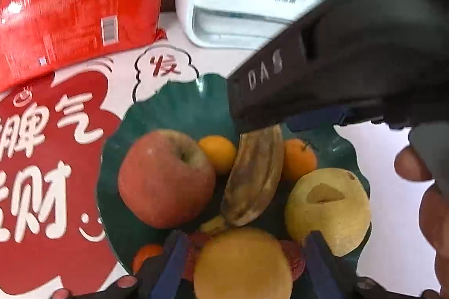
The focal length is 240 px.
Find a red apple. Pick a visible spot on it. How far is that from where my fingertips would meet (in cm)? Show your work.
Where the fingertips would meet: pixel (242, 237), depth ≈ 13.1 cm
Red apple: pixel (167, 179), depth ≈ 14.0 cm
Ahead = object depth - fingertip depth = 14.0 - 13.1 = 0.9 cm
Right of the fingertips ≈ -4.5 cm
Down from the fingertips ≈ -3.2 cm
Straight-line distance = sqrt(ahead^2 + right^2 + down^2) = sqrt(0.9^2 + (-4.5)^2 + (-3.2)^2) = 5.6 cm
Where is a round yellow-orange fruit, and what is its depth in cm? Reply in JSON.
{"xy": [242, 276], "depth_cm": 10.9}
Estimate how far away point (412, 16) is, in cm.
3.1
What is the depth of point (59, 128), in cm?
19.7
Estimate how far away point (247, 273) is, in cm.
11.0
